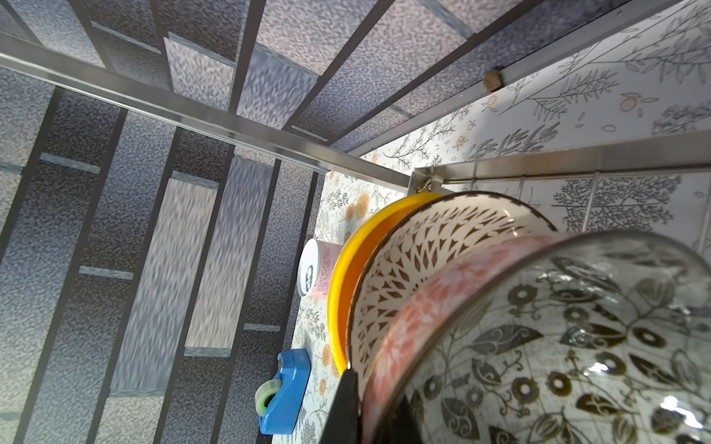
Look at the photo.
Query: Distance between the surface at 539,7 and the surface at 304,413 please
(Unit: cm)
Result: It comes to 54.2 centimetres.
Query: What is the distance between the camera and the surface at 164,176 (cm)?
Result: 55.8 centimetres from the camera.
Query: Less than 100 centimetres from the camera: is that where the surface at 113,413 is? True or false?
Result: true
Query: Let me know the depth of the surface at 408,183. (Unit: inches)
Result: Roughly 8.9 inches from the viewpoint.
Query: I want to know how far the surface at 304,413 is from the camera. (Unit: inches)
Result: Estimated at 18.6 inches.
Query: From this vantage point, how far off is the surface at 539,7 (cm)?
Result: Somewhere near 21.9 centimetres.
